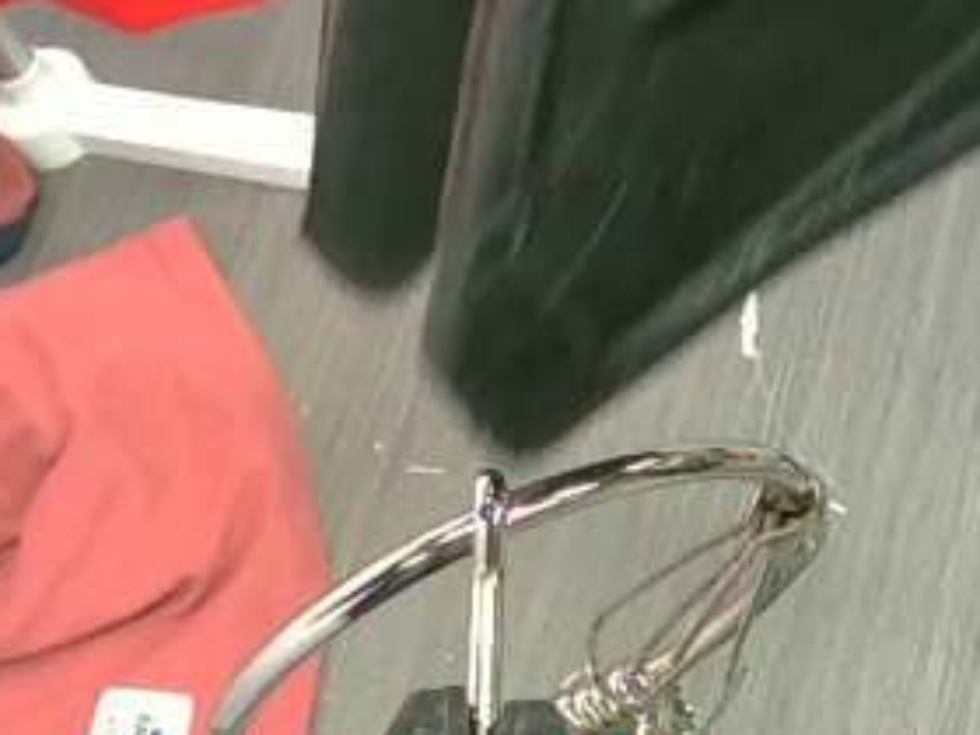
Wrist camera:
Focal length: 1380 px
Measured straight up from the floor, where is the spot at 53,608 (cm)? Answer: 2.3 centimetres
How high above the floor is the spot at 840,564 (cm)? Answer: 0.0 centimetres
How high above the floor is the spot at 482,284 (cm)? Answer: 41.9 centimetres
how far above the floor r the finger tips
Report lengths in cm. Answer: 36.7 centimetres
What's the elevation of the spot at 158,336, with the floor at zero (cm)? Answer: 2.8 centimetres
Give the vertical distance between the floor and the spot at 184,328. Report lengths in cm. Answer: 1.7 centimetres
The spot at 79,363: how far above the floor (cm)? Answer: 4.8 centimetres
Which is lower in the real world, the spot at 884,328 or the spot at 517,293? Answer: The spot at 884,328
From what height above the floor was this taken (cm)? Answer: 50.8 centimetres
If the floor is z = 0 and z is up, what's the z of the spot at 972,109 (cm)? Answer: 41.7 centimetres
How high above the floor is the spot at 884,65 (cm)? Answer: 41.9 centimetres
